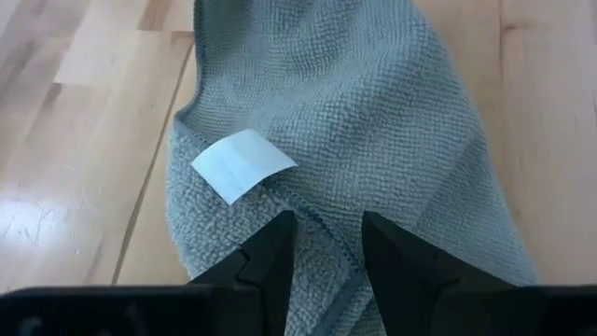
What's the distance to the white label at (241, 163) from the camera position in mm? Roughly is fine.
116 millimetres
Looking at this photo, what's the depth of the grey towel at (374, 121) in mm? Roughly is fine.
124 millimetres
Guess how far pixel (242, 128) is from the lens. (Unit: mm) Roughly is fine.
141 millimetres
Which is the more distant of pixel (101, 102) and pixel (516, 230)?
pixel (101, 102)
